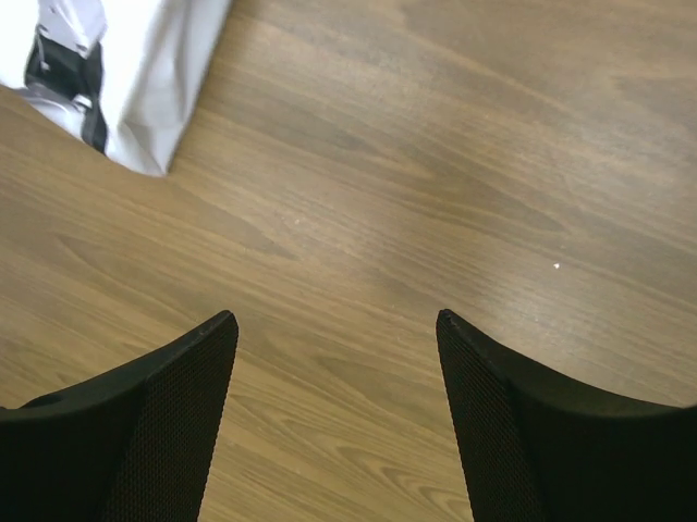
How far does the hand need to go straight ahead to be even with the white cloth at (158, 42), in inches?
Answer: 5.6 inches.
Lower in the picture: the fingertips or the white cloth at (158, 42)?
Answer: The fingertips.
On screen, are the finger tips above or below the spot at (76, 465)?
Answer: Above.
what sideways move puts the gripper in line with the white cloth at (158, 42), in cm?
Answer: 9.0 centimetres to the left.
